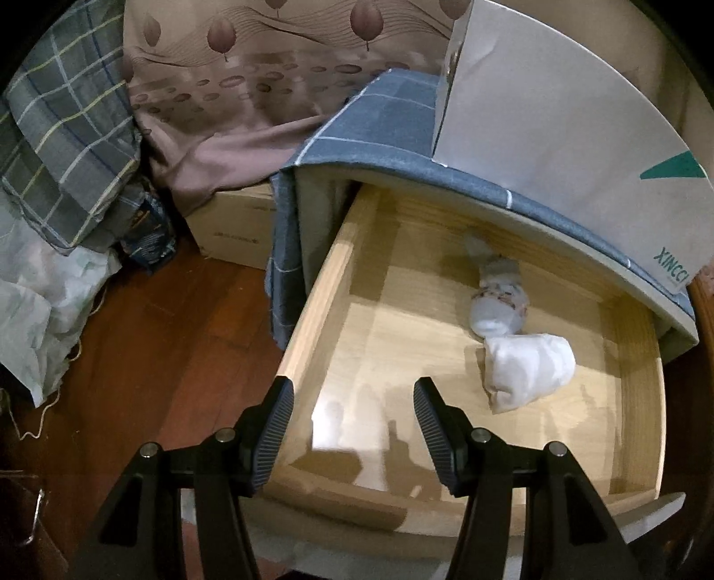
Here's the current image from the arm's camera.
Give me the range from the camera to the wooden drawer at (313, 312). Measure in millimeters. The range from the camera to the wooden drawer at (313, 312) is 167 mm.
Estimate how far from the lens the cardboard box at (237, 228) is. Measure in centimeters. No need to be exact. The distance between the lens and the cardboard box at (237, 228) is 53 cm.
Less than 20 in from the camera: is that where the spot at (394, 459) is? Yes.
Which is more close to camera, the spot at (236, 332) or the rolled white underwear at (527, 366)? Between the spot at (236, 332) and the rolled white underwear at (527, 366), the one more in the foreground is the rolled white underwear at (527, 366).
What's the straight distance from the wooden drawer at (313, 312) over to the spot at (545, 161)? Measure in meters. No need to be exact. The wooden drawer at (313, 312) and the spot at (545, 161) are 0.17 m apart.
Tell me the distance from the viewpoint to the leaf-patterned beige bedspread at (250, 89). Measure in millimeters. Along the camera's viewing axis, the leaf-patterned beige bedspread at (250, 89) is 391 mm out.
